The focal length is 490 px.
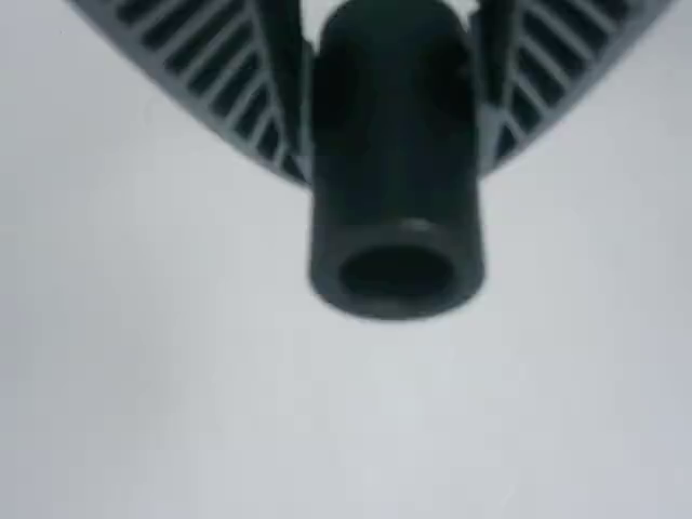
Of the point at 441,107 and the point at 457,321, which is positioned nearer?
the point at 441,107

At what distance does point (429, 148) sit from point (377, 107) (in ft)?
0.04

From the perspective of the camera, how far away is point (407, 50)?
8.2 cm

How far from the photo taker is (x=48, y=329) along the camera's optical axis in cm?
25.3

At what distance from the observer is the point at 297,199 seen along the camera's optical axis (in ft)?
0.80

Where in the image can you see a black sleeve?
(395,174)

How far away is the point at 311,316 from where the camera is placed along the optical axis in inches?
10.45

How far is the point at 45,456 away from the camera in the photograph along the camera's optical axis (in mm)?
279

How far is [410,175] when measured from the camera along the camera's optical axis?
0.07m

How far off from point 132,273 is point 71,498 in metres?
0.15

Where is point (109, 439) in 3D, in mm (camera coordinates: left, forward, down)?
(130, 279, 106)

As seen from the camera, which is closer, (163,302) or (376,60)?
(376,60)

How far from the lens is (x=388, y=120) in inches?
3.01

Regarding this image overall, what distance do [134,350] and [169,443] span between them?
0.06 meters

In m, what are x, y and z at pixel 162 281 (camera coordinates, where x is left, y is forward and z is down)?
(0.090, 0.251, 0.015)

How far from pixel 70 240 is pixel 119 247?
0.02m

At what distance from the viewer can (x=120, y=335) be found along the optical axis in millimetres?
258
